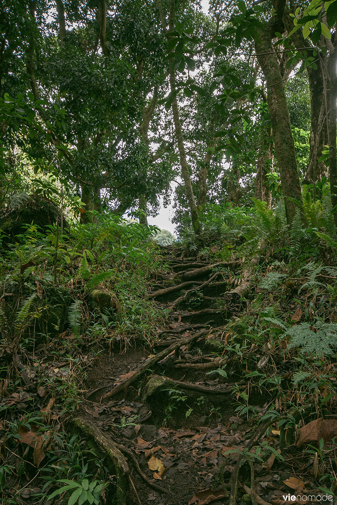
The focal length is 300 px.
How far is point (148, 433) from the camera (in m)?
2.723
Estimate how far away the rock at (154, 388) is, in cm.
310.9
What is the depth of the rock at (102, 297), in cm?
427.3
